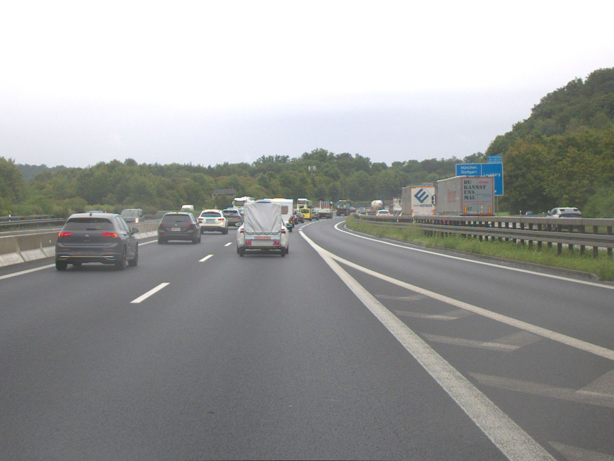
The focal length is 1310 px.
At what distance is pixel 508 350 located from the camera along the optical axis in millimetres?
14481

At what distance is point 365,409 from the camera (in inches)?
400

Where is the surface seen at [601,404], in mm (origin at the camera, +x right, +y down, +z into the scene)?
(2347, 1378, 10535)

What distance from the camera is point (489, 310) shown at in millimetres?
20294

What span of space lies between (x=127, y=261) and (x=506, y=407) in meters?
22.6

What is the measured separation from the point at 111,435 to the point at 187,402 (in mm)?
1554

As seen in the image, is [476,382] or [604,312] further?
[604,312]

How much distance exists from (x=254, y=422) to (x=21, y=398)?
2227mm

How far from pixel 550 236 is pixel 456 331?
25237 millimetres

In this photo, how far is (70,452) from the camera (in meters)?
8.36

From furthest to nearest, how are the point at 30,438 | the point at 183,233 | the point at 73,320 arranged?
the point at 183,233 > the point at 73,320 > the point at 30,438

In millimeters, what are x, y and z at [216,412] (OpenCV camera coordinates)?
(-686, 1363, 9914)

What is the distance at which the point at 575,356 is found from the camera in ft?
45.6

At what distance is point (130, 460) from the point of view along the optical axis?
8.07m

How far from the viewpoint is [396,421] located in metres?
9.66

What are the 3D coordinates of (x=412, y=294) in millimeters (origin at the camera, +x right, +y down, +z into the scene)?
(1947, 1160, 24256)

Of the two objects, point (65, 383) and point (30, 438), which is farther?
point (65, 383)

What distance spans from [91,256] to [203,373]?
20.3 metres

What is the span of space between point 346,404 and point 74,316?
30.0ft

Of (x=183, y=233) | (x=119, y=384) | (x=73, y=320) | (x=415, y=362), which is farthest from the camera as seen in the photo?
(x=183, y=233)

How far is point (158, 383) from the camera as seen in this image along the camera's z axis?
1158 cm

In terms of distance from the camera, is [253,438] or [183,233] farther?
[183,233]

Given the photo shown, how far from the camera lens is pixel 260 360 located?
1350 centimetres
